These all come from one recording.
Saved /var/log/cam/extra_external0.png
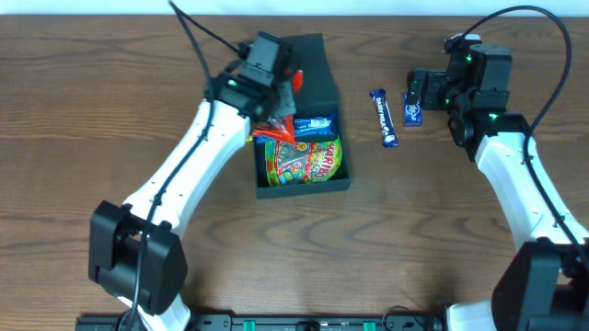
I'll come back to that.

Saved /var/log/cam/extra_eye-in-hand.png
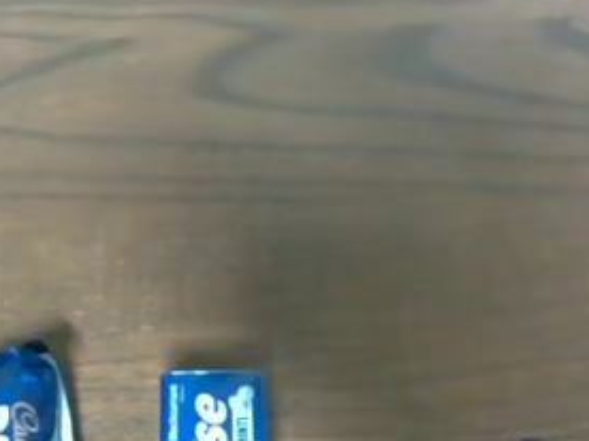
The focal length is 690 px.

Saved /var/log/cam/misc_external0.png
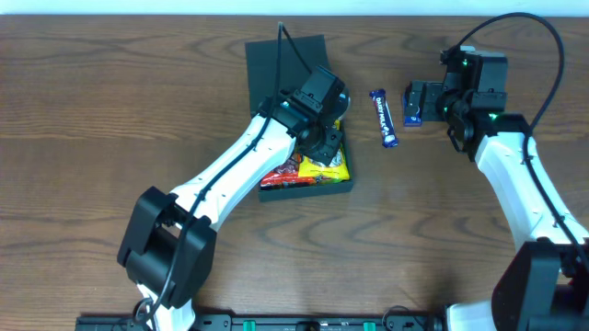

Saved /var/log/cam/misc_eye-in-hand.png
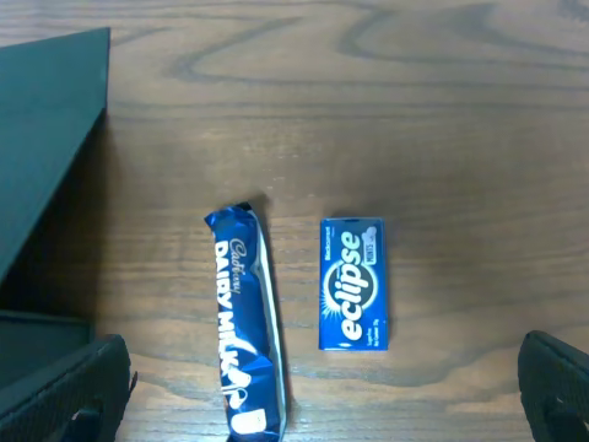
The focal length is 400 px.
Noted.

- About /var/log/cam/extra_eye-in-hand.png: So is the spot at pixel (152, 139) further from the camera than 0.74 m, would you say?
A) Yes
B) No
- B) No
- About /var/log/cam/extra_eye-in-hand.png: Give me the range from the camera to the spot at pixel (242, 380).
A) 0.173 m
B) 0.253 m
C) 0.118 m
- B) 0.253 m
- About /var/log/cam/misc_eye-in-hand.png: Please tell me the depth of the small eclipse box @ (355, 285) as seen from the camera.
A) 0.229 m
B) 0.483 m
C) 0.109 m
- A) 0.229 m
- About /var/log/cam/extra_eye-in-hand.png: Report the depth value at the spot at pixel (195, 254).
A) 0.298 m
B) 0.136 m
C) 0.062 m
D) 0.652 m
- A) 0.298 m
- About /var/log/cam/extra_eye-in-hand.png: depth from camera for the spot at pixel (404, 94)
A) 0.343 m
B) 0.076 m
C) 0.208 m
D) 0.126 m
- A) 0.343 m
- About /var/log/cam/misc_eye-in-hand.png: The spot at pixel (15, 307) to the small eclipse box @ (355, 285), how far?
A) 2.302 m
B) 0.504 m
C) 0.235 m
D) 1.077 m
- C) 0.235 m
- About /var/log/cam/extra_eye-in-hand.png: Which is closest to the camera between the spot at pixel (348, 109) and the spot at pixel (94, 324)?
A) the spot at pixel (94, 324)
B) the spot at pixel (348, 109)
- A) the spot at pixel (94, 324)
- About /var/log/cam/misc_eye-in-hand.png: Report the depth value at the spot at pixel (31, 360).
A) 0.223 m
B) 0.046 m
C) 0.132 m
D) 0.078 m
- A) 0.223 m
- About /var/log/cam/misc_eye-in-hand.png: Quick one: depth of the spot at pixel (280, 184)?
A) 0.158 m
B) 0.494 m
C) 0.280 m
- C) 0.280 m
